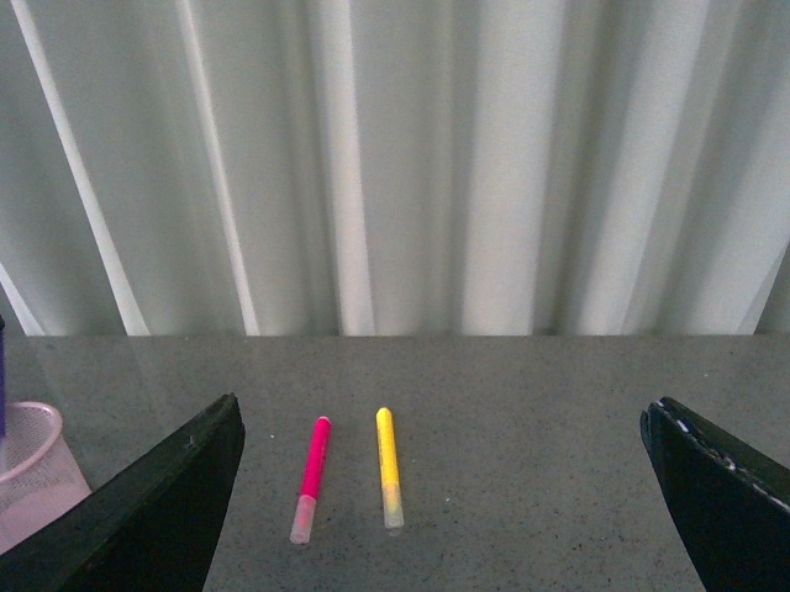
> After a horizontal flip of this photo, the gripper would be on which side of the cup: left or right?
[A] left
[B] right
A
> Which side of the cup would you tap to send it away from the middle of the picture, left or right?
[A] right
[B] left
A
